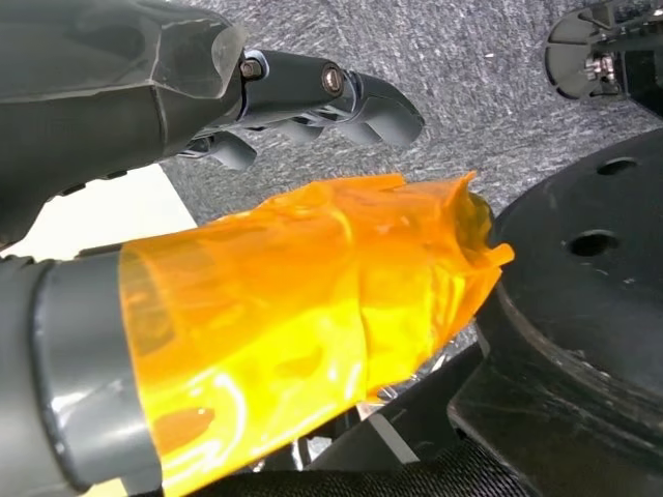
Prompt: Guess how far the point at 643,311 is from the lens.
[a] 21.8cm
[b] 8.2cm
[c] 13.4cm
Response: b

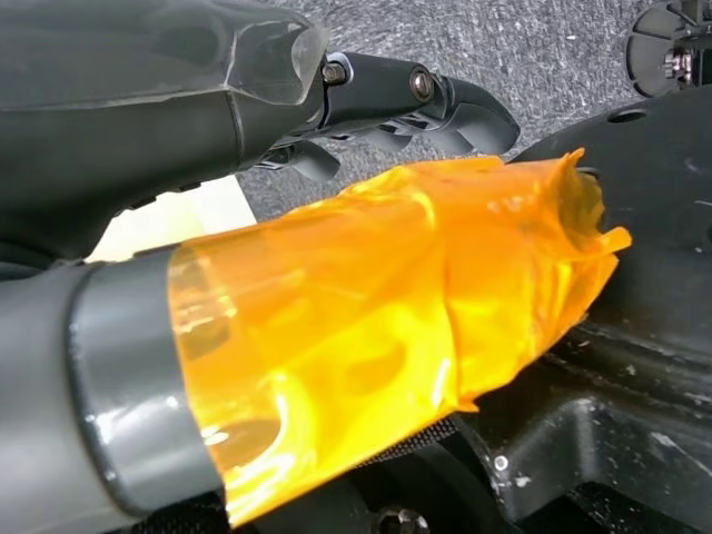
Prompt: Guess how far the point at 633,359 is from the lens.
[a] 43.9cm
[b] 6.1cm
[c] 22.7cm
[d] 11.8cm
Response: b

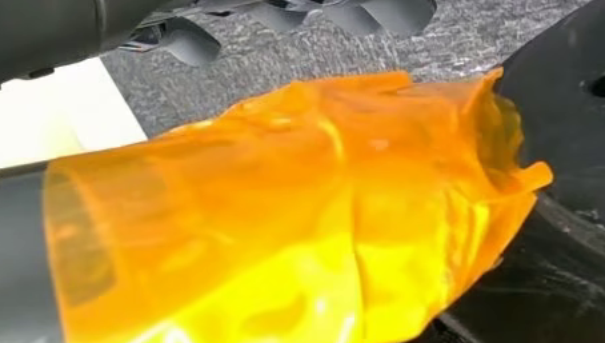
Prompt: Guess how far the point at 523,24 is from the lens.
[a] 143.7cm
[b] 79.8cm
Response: b

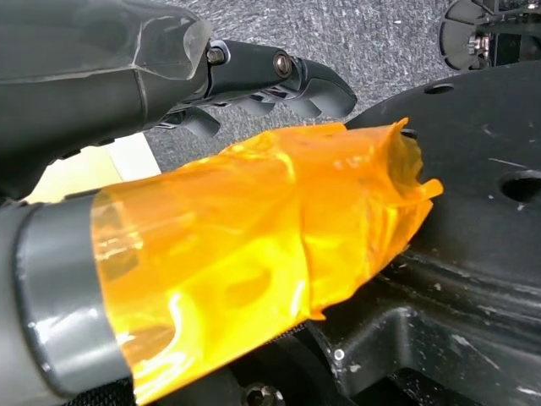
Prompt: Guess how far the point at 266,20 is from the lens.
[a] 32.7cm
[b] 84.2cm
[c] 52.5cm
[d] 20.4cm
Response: b

